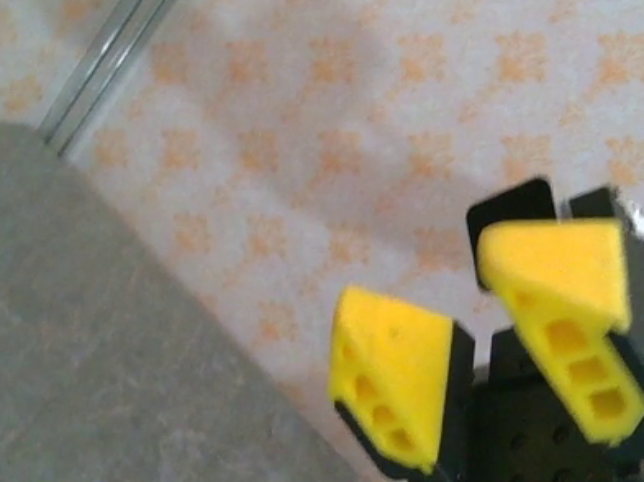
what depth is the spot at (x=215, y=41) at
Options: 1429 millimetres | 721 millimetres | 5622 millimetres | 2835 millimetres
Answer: 721 millimetres
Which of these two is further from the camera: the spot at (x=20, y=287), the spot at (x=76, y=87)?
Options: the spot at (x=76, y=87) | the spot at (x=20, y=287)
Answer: the spot at (x=76, y=87)
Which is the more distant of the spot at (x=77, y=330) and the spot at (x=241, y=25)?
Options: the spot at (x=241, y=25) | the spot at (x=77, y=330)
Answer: the spot at (x=241, y=25)
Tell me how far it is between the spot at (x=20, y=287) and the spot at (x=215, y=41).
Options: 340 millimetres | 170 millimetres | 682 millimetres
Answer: 340 millimetres
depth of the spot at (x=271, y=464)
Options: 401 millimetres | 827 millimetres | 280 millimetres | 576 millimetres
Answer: 576 millimetres
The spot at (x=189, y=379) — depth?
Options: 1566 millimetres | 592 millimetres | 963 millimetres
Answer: 592 millimetres
